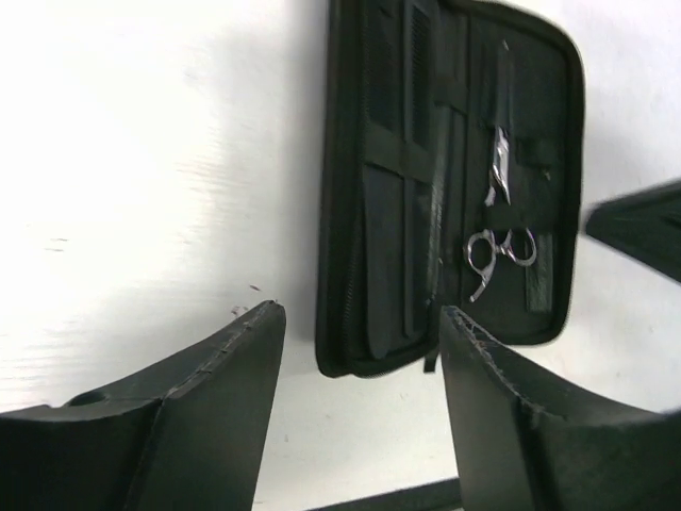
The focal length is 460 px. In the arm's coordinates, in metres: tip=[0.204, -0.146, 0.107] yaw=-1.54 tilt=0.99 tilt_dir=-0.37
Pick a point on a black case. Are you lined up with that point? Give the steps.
Black case: at (410, 47)
Spot straight below the gripper: (266, 293)
Gap right in the image ≈ 0.067 m
Gap up in the image ≈ 0.129 m
Image right, in the arm's axes = (cos(yaw), sin(yaw)) = (cos(-1.54), sin(-1.54)) = (0.031, -1.000)
Image up, in the arm's axes = (-sin(yaw), cos(yaw)) = (1.000, 0.031)
Move = gap right × image right + gap up × image up = 0.067 × (0.031, -1.000) + 0.129 × (1.000, 0.031) = (0.131, -0.063) m
Goal = tip + move = (0.204, -0.146) + (0.131, -0.063) = (0.335, -0.209) m
Distance to move = √(0.131² + (-0.063)²) = 0.145 m
Lined up (within 0.02 m)? 0.145 ≥ 0.02, so no
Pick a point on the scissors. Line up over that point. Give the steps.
Scissors: at (501, 249)
Spot straight below the gripper: (266, 293)
Gap right in the image ≈ 0.150 m
Gap up in the image ≈ 0.024 m
Image right, in the arm's axes = (cos(yaw), sin(yaw)) = (cos(-1.54), sin(-1.54)) = (0.031, -1.000)
Image up, in the arm's axes = (-sin(yaw), cos(yaw)) = (1.000, 0.031)
Move = gap right × image right + gap up × image up = 0.150 × (0.031, -1.000) + 0.024 × (1.000, 0.031) = (0.029, -0.149) m
Goal = tip + move = (0.204, -0.146) + (0.029, -0.149) = (0.233, -0.295) m
Distance to move = √(0.029² + (-0.149)²) = 0.152 m
Lined up before the move (within 0.02 m)? 0.152 ≥ 0.02, so no
